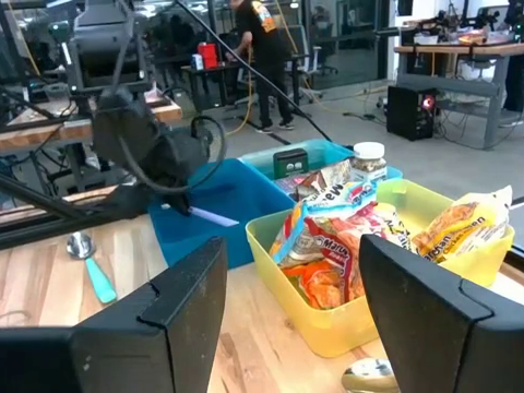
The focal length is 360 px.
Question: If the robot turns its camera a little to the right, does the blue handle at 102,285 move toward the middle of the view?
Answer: no

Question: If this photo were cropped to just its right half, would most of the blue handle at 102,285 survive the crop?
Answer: no

